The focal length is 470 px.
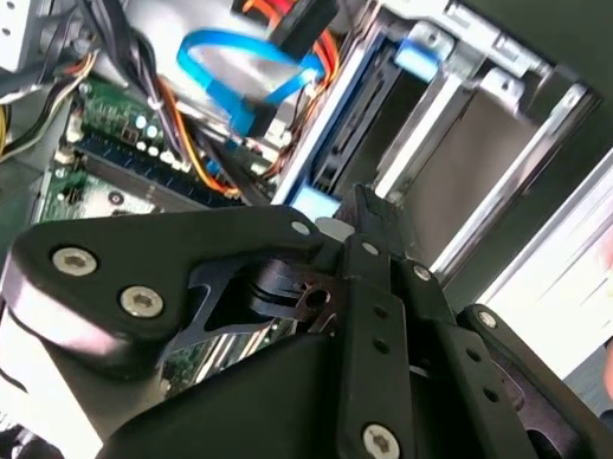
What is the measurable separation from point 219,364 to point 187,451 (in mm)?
320

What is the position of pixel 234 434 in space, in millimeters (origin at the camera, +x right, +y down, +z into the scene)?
(-10, 29, 65)

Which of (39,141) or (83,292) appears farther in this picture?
(39,141)

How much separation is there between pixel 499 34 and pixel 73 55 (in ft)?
0.845

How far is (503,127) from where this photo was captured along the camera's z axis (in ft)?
0.825

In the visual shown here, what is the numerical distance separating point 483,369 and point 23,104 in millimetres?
376

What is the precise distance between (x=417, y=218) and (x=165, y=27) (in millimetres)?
219

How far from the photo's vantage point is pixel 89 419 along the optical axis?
2.57 inches

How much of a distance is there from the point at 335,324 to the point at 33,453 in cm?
34.1

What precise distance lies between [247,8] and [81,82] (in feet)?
0.660

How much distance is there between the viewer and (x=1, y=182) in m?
0.351

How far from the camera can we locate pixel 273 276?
11.2cm

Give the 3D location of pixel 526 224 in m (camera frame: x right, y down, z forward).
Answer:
(0.094, -0.002, 0.196)

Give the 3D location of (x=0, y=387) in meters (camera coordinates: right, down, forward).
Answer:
(-0.052, 0.027, 0.081)

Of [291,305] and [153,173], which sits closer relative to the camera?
[291,305]

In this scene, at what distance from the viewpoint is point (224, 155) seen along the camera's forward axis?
30.3 cm

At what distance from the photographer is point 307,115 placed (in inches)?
10.59

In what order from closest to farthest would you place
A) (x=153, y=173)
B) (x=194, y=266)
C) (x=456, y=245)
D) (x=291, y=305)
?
(x=194, y=266), (x=291, y=305), (x=456, y=245), (x=153, y=173)

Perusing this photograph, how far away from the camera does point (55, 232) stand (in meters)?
0.079

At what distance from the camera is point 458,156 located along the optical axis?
0.301m

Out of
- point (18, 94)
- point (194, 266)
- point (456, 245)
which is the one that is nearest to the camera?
point (194, 266)

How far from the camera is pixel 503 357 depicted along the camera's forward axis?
0.109 m
